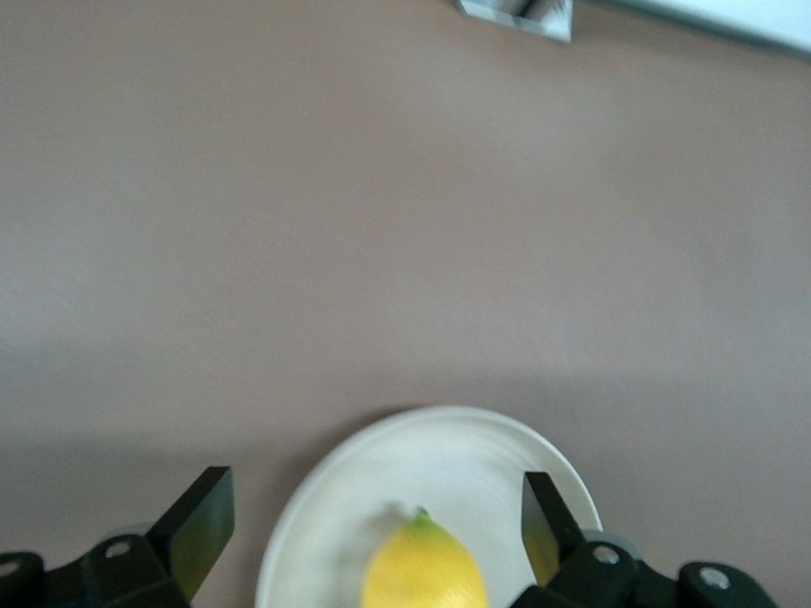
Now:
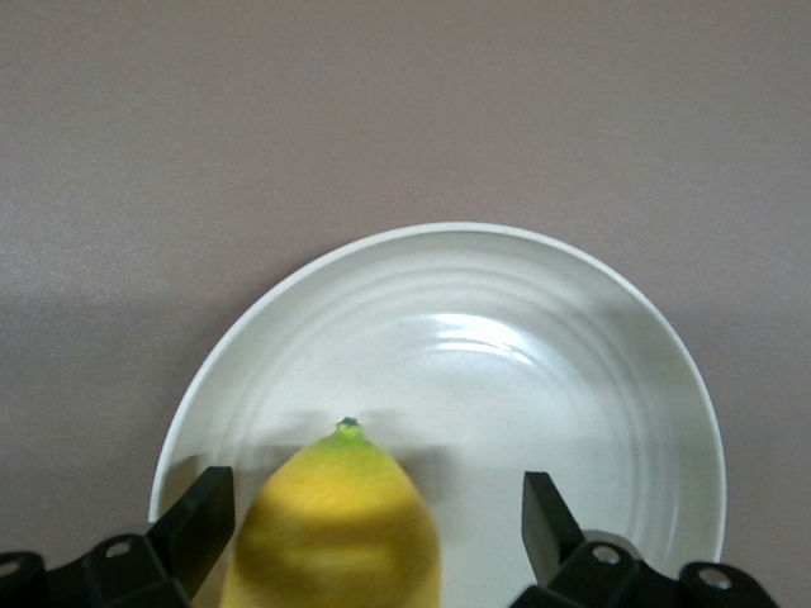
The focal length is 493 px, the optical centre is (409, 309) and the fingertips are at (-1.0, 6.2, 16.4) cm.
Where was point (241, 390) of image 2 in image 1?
[328, 503]
